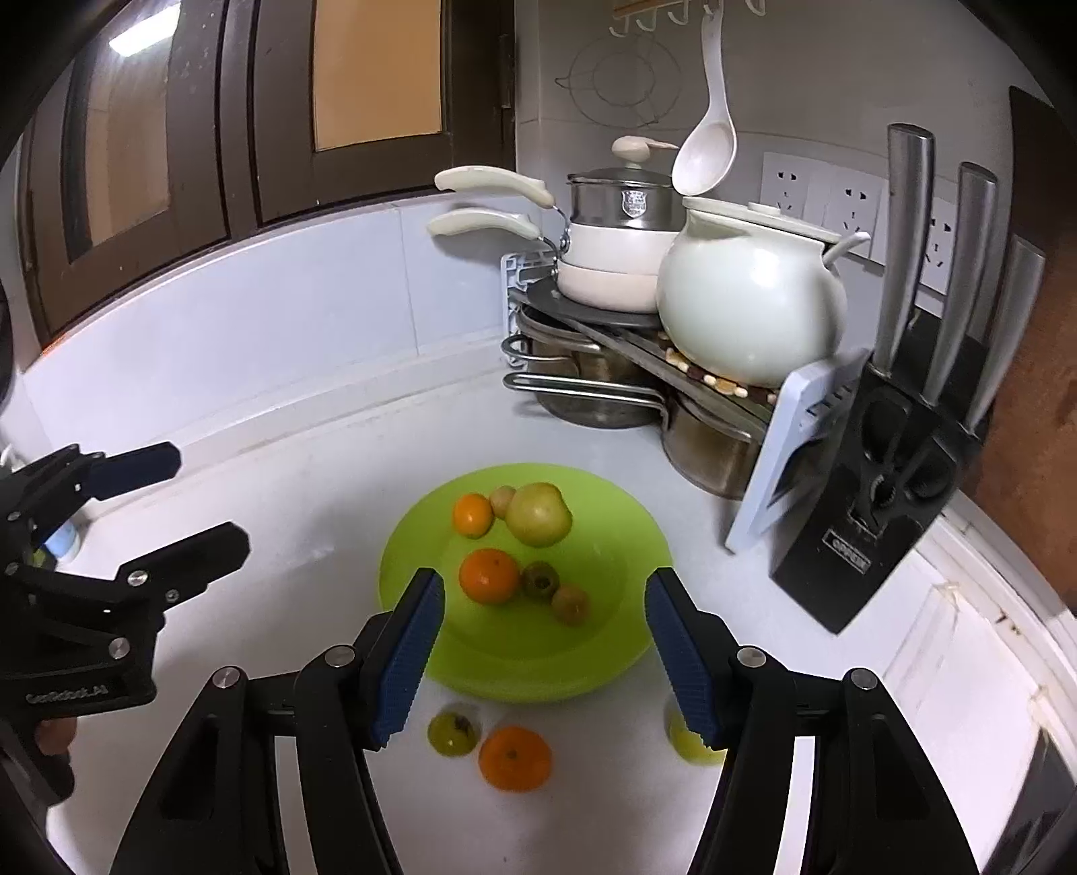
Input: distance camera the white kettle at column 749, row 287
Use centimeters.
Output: Depth: 22.3 centimeters.
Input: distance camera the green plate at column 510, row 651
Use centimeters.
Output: Depth: 25.2 centimeters.
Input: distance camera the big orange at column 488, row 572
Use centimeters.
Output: Depth: 26.8 centimeters.
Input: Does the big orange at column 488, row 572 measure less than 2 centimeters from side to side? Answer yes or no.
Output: No.
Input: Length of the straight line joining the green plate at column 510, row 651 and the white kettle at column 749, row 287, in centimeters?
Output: About 28.2 centimeters apart.
